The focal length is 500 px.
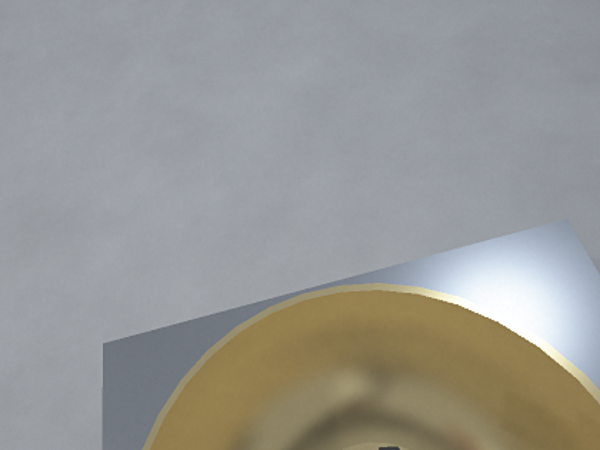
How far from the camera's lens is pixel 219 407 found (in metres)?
0.210

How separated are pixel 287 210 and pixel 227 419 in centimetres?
13.0

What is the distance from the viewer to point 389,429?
0.222m

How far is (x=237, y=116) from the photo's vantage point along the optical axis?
35.0 cm

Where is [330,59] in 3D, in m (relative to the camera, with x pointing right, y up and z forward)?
(0.021, 0.115, 0.358)

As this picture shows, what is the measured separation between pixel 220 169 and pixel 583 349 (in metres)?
0.224

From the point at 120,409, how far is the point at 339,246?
14.8cm

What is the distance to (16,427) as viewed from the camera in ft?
0.866

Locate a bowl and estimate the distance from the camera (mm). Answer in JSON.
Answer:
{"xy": [423, 392], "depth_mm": 218}

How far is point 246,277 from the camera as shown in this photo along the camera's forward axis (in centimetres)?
28.2

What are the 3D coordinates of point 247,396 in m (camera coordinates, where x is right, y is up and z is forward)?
(-0.023, -0.076, 0.217)

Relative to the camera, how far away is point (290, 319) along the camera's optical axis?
0.208 m

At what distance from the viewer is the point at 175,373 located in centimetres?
26.1

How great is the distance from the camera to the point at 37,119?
398 mm
